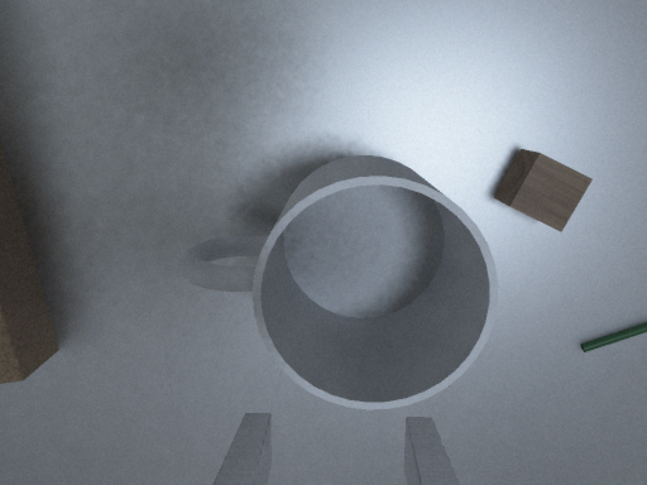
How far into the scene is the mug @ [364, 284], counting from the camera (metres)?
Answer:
0.297 meters
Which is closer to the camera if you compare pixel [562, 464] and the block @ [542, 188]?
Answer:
The block @ [542, 188]
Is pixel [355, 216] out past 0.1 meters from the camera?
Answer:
Yep
